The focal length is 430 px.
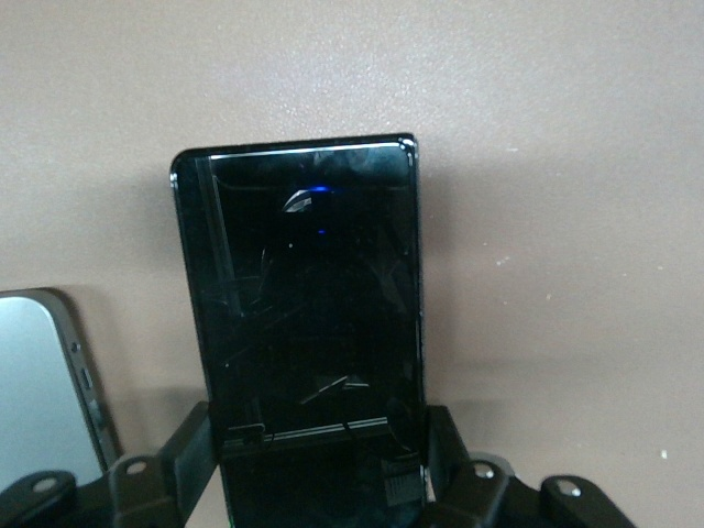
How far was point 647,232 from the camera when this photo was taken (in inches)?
5.34

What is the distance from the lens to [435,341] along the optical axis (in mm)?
147

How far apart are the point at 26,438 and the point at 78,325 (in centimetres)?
4.6

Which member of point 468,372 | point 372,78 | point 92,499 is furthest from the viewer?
point 468,372

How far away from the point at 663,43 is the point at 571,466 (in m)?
0.144

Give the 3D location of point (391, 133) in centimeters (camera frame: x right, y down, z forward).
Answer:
(1.1, -4.1, 13.1)

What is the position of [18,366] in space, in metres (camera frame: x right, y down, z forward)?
(-0.115, 0.035, 0.144)

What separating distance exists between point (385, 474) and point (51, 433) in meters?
0.120

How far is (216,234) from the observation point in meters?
0.124

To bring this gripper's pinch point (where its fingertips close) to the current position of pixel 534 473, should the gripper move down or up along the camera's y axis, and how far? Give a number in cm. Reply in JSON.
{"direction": "down", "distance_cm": 1.9}

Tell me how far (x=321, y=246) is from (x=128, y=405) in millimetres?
100

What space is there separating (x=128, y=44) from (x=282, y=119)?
0.051 metres

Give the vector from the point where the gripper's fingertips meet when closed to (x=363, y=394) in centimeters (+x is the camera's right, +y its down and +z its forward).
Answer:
(1.4, -1.9, -2.8)

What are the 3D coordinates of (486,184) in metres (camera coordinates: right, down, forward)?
(0.042, -0.026, 0.134)

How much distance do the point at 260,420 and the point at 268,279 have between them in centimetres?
4.6

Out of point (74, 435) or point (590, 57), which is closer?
point (590, 57)

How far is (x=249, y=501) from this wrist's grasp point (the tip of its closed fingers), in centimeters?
3.8

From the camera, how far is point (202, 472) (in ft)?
0.451

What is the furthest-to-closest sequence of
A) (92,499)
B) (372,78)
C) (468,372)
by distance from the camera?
(468,372)
(372,78)
(92,499)

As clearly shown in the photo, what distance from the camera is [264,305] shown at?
129 millimetres

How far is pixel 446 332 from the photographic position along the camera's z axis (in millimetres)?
146

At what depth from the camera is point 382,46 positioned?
125mm

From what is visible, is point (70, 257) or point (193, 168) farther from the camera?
point (70, 257)

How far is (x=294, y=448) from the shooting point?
138 mm

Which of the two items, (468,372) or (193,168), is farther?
(468,372)

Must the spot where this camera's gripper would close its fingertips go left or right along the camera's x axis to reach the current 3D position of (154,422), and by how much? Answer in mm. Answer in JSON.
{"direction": "left", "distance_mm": 65}

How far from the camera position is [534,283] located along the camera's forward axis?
0.141 metres
